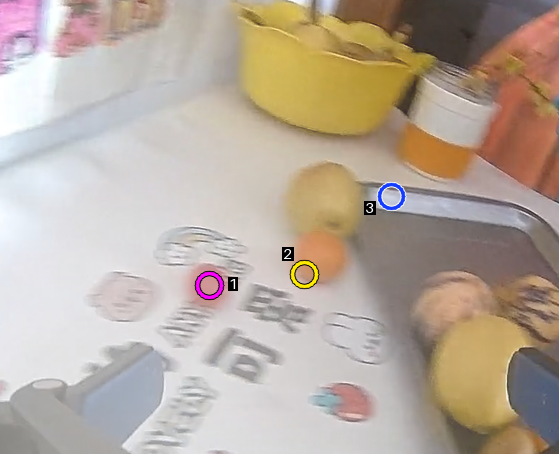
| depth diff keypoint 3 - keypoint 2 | 115 mm |
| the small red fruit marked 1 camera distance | 281 mm |
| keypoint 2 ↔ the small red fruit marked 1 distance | 70 mm |
